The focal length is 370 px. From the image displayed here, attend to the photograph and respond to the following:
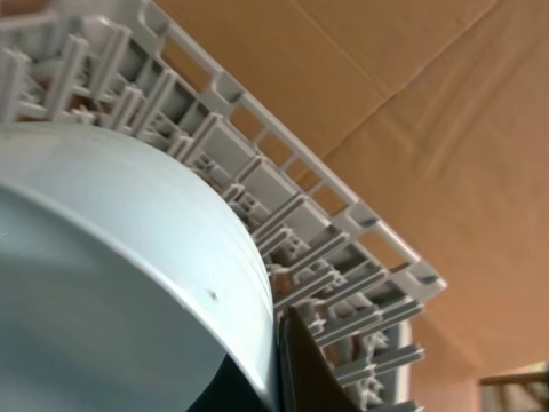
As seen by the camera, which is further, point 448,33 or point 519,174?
point 519,174

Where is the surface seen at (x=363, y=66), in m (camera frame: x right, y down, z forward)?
(0.097, -0.153, 0.409)

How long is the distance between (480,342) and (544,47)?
389 millimetres

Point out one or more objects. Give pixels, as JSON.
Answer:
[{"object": "white bowl", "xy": [74, 263]}]

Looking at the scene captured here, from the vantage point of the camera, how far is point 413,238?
0.485m

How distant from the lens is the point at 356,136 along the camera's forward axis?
45.0 cm

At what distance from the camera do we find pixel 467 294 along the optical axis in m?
0.498

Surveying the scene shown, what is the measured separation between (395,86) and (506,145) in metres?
0.132

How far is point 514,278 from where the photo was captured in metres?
0.464

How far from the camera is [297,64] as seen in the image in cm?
43.1

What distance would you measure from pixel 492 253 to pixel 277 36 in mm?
367

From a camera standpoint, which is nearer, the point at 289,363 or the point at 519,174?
the point at 289,363

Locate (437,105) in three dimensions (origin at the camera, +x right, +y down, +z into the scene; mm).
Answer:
(175, -108, 401)

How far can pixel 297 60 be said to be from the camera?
42.9 centimetres

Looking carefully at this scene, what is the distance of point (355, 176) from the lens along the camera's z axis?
473 millimetres

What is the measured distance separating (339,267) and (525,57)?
10.57 inches

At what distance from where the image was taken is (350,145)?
1.501ft

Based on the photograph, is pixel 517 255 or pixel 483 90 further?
pixel 517 255
